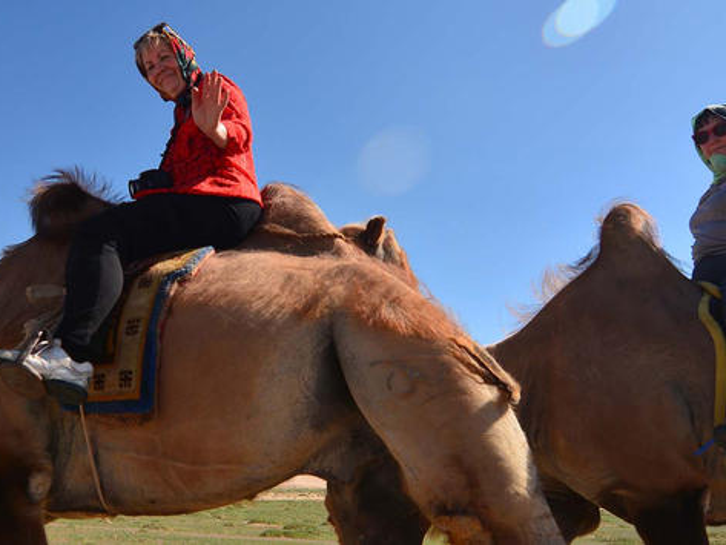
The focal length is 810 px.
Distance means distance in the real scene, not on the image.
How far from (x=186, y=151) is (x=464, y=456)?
1788mm

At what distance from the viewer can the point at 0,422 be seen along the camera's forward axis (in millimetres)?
2814

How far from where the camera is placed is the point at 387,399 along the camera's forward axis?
2.46 metres

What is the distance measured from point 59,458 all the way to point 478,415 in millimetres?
1541

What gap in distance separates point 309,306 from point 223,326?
11.7 inches

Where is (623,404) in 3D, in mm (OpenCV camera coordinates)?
(1309, 672, 4373)

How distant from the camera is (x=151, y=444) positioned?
2732 mm

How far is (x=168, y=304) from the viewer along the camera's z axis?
2.85m

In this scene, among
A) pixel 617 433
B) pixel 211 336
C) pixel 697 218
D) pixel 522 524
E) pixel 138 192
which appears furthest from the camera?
pixel 697 218

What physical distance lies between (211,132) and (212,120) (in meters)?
0.05

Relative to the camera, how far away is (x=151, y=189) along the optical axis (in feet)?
11.0

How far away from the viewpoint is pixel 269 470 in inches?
107

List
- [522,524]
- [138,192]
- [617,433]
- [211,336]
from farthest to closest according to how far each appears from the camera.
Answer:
[617,433], [138,192], [211,336], [522,524]

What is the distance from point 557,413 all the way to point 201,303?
2.42 meters

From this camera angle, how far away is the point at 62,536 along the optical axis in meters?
14.6

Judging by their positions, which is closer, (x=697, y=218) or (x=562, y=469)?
(x=562, y=469)

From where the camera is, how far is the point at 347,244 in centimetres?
329

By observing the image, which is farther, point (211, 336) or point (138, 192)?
point (138, 192)

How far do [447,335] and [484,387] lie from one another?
20 centimetres

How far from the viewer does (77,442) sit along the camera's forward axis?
2.86 metres

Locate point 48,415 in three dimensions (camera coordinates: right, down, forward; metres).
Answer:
(-1.15, 0.53, 2.87)

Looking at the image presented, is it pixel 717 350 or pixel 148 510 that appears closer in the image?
pixel 148 510

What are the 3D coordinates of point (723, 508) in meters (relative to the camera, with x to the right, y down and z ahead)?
(1.83, 1.22, 4.49)
